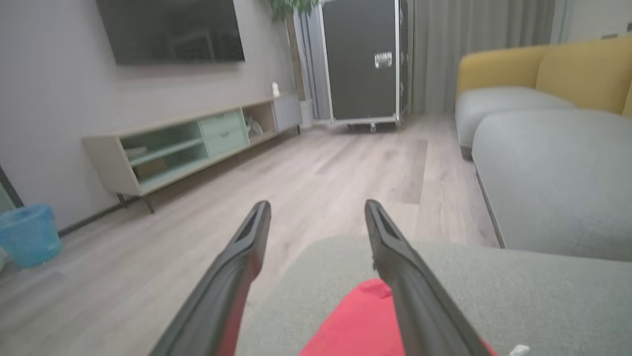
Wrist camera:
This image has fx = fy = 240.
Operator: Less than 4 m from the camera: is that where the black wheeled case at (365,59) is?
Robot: yes
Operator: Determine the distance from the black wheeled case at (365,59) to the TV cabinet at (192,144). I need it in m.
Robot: 1.72 m
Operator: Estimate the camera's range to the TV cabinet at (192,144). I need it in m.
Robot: 1.70 m
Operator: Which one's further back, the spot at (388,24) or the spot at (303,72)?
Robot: the spot at (303,72)
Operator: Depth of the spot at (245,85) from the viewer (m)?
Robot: 2.55 m
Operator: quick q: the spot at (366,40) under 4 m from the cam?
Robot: yes
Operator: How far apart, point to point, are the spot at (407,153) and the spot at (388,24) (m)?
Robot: 1.17 m
